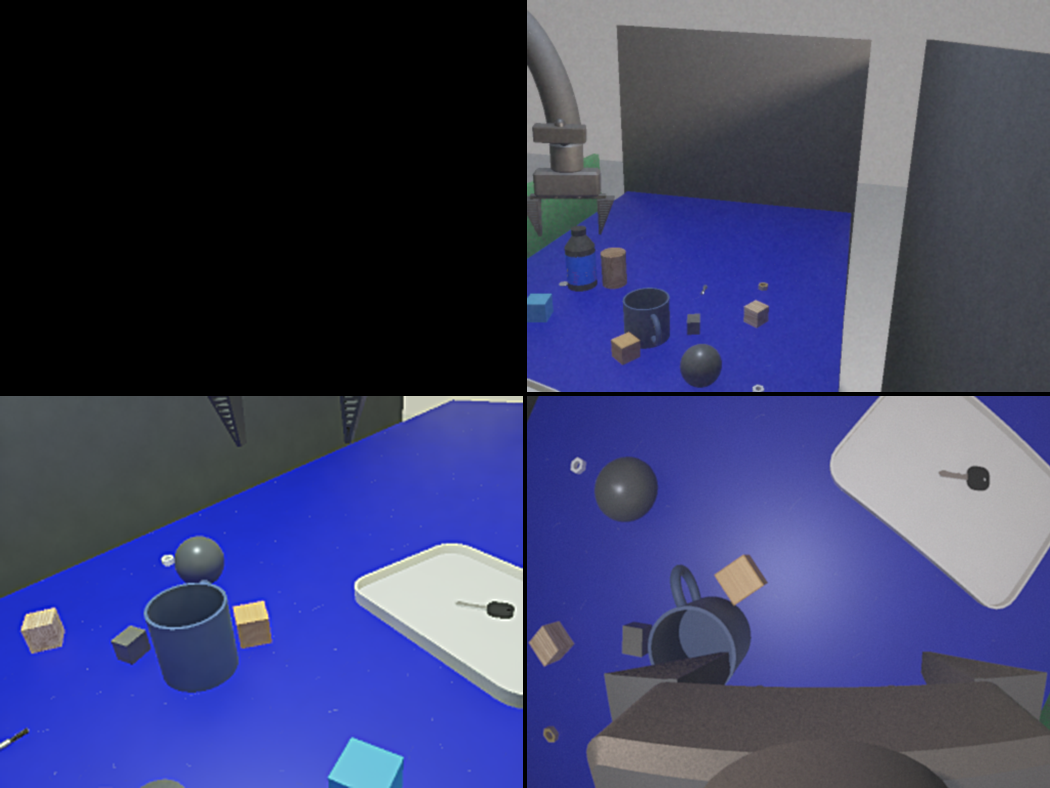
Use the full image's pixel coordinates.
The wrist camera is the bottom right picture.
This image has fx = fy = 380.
Operator: Estimate the distance between the camera and the spot at 553,739.
A) 413 mm B) 606 mm C) 890 mm D) 1305 mm
Robot: A
Operator: Where along the depth axis is the key seen at 971,477, counting from the camera?
A) 596 mm B) 348 mm C) 1019 mm
Robot: B
Operator: Work out which of the ball seen at 625,488 and the nut seen at 576,463 is closer to the camera.
A) the nut B) the ball
Robot: B
Operator: Looking at this photo, what's the depth of the spot at 724,577?
A) 349 mm B) 165 mm
Robot: A
Operator: the tray seen at 945,510 further than 560 mm from cam
A) No B) Yes
Robot: A
Operator: What's the z-distance of the spot at 792,625 from the camera?
A) 384 mm B) 555 mm
Robot: A
